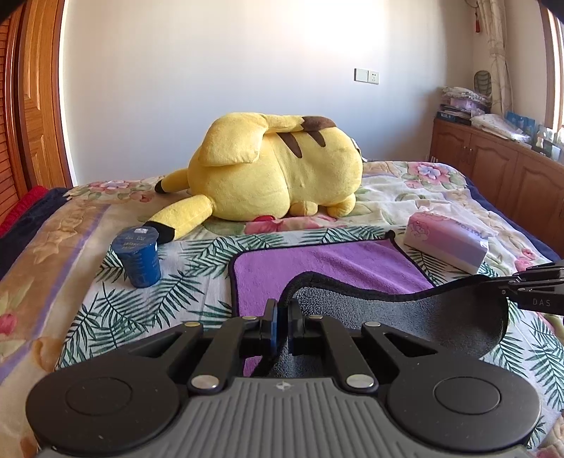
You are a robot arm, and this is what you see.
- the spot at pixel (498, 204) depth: 107 cm
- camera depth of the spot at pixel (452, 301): 21 cm
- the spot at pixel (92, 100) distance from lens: 105 cm
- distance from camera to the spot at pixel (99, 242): 41 cm
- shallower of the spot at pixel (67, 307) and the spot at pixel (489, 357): the spot at pixel (489, 357)
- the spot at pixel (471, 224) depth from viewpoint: 37 cm
